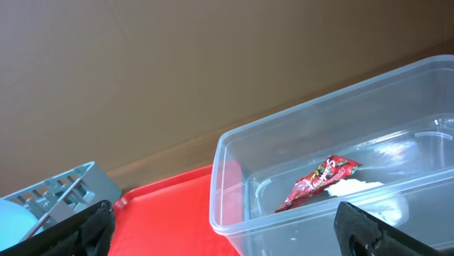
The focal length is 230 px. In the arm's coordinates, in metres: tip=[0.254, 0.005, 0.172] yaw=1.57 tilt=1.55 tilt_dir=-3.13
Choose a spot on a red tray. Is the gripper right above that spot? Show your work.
Red tray: at (163, 227)
Where the gripper would land: below the image
Gap right in the image ≈ -0.195 m
Gap up in the image ≈ 0.204 m
Image right, in the arm's axes = (cos(yaw), sin(yaw)) = (cos(1.57), sin(1.57)) = (0.001, 1.000)
Image up, in the arm's axes = (-sin(yaw), cos(yaw)) = (-1.000, 0.001)
Move = gap right × image right + gap up × image up = -0.195 × (0.001, 1.000) + 0.204 × (-1.000, 0.001) = (-0.204, -0.195) m
New position = tip + move = (0.254, 0.005) + (-0.204, -0.195) = (0.050, -0.190) m
Length of the move = √((-0.204)² + (-0.195)²) = 0.282 m
Lined up (within 0.02 m)? 0.282 ≥ 0.02, so no
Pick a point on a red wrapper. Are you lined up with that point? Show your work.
Red wrapper: at (338, 167)
Where the gripper would land: below the image
Gap right in the image ≈ 0.097 m
Gap up in the image ≈ 0.196 m
Image right, in the arm's axes = (cos(yaw), sin(yaw)) = (cos(1.57), sin(1.57)) = (0.001, 1.000)
Image up, in the arm's axes = (-sin(yaw), cos(yaw)) = (-1.000, 0.001)
Move = gap right × image right + gap up × image up = 0.097 × (0.001, 1.000) + 0.196 × (-1.000, 0.001) = (-0.196, 0.097) m
New position = tip + move = (0.254, 0.005) + (-0.196, 0.097) = (0.058, 0.102) m
Length of the move = √((-0.196)² + 0.097²) = 0.219 m
Lined up (within 0.02 m)? 0.219 ≥ 0.02, so no
